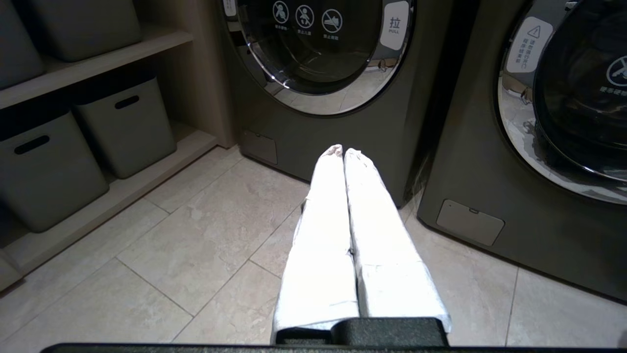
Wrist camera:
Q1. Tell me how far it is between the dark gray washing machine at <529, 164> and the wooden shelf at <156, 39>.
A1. around 110.2 cm

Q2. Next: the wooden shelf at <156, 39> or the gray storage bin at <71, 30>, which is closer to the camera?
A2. the gray storage bin

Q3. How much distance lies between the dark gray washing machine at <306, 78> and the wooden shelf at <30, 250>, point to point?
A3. around 92.5 cm

